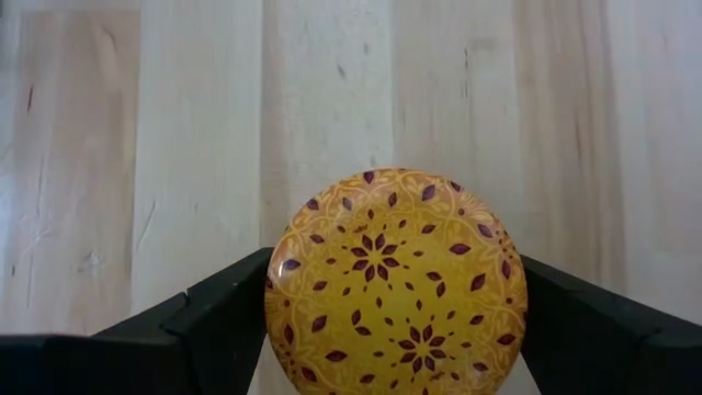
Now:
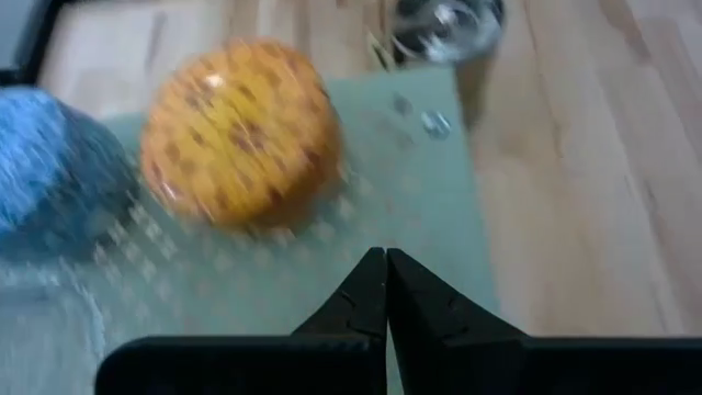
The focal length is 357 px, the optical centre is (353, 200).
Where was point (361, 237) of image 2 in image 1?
out of view
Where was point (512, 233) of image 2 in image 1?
out of view
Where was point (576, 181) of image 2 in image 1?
out of view
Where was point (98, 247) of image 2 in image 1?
out of view
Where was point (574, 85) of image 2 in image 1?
out of view
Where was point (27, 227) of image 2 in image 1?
out of view
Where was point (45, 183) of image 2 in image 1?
out of view
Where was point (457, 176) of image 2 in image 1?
out of view
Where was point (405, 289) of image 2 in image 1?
on the gripper
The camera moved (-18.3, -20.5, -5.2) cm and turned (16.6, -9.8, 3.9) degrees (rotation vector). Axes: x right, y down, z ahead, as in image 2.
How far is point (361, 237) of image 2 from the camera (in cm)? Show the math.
Match in image 1: out of view, so can't triangulate
Depth by eye ≈ 13.0 cm
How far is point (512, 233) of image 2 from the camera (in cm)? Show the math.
Match in image 1: out of view, so can't triangulate
Depth by eye ≈ 26.8 cm
